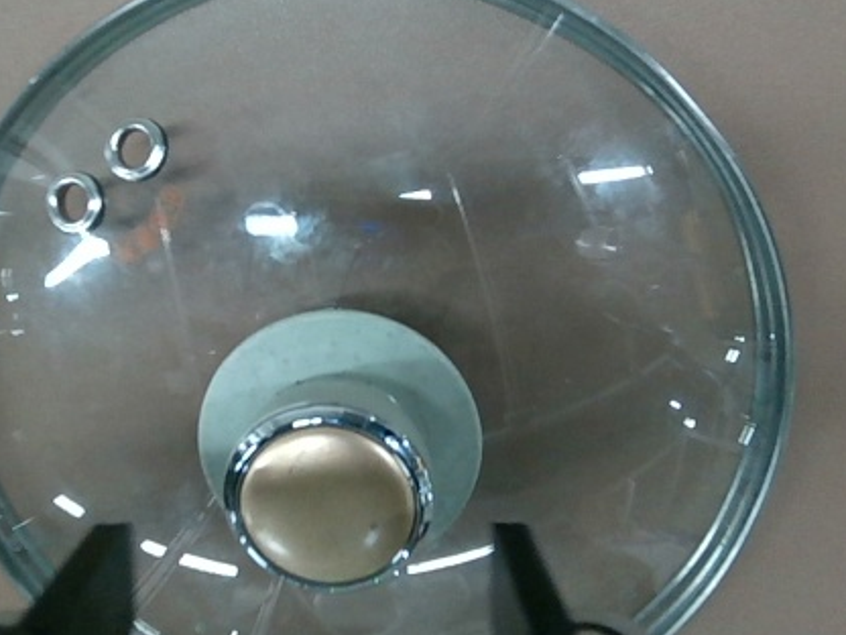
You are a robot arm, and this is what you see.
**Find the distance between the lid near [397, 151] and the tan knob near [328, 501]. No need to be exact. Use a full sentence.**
Taking depth into account, the lid near [397, 151] and the tan knob near [328, 501] are 91 millimetres apart.

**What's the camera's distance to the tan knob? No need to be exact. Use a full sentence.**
The picture puts the tan knob at a depth of 169 millimetres.

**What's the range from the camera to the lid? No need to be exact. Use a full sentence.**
The lid has a depth from the camera of 209 millimetres.

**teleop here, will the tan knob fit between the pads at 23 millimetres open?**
no

